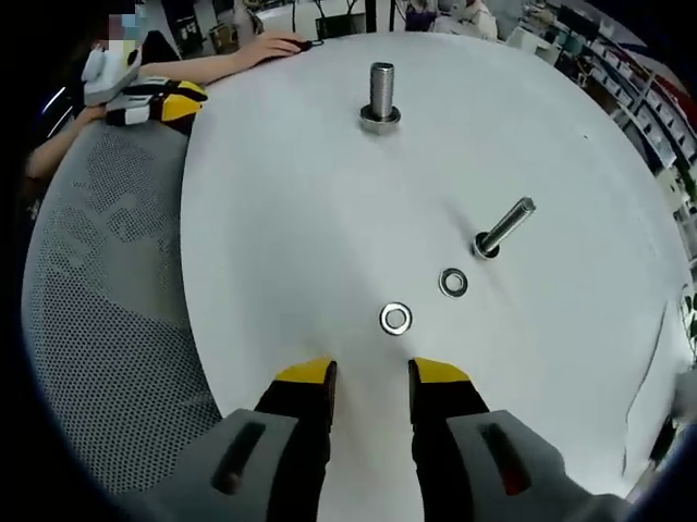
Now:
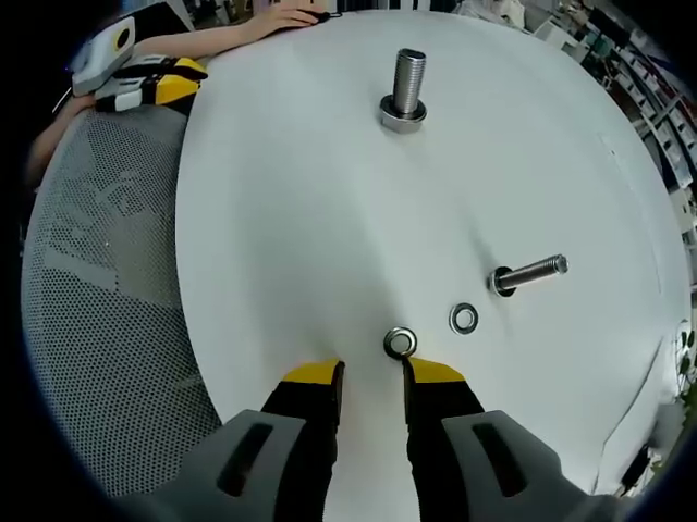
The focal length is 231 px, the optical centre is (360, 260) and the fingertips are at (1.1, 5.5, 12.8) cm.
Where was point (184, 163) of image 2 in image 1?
[187, 180]
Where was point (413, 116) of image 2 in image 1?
[389, 119]
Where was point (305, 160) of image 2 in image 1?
[296, 163]
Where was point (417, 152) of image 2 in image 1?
[394, 148]
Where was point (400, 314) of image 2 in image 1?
[390, 291]
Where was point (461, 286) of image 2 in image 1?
[445, 254]
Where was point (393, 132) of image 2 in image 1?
[372, 133]
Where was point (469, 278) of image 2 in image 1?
[452, 247]
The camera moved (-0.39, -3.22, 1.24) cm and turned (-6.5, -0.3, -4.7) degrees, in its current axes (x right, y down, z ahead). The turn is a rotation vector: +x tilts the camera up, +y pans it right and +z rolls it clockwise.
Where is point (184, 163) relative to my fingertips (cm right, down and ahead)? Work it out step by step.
In image 1: (187, 180)
Lens distortion: too large to triangulate
Estimated depth ≈ 16.6 cm
Right of the camera ≈ -17.7 cm
Down from the camera ≈ -9.7 cm
From the fingertips = (right, down, depth) - fingertips = (-17.7, -9.7, 16.6) - (1.1, 5.5, 12.8) = (-18.8, -15.2, 3.8) cm
Is that point where the fingertips would close? no
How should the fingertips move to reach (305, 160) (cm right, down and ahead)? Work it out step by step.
In image 1: (296, 163)
Lens distortion: small
With the camera's turn undone = (296, 163) rotated by (6.5, 0.3, 4.7) degrees = (303, 125)
Disparity in y = 125 - 160 = -35 px
Pixels from centre = 125 - 260 = -135 px
Depth = (focal length · move down - pixels from centre · move ahead) / disparity = (231 · (-3.22) - (-135) · 1.24) / (-35) = (-743.82 - (-167.4)) / (-35) = -576.42 / (-35) = 16.5 cm
Right of the camera ≈ -4.3 cm
Down from the camera ≈ -7.8 cm
From the fingertips = (right, down, depth) - fingertips = (-4.3, -7.8, 16.5) - (1.1, 5.5, 12.8) = (-5.4, -13.3, 3.7) cm
Is that point where the fingertips would close? no
